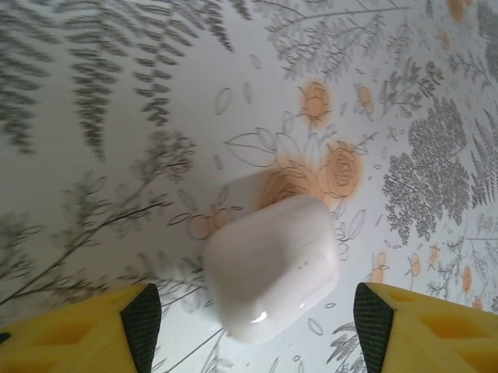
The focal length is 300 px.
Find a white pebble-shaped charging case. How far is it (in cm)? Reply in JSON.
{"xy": [272, 260], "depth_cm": 10.3}
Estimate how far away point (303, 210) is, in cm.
11.5
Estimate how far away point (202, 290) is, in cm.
10.9
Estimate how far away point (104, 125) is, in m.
0.093
